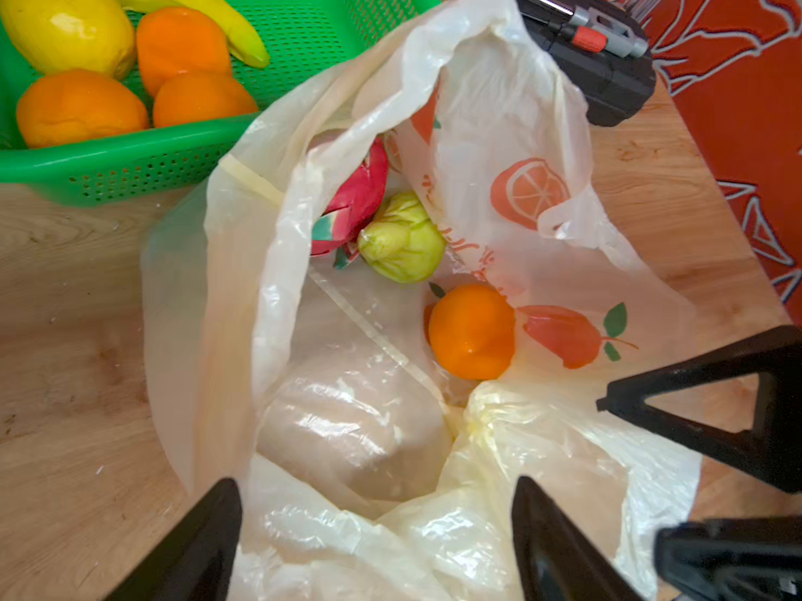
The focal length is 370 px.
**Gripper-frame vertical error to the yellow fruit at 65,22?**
Up: 0.126 m.

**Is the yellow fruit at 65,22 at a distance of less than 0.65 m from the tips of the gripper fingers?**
Yes.

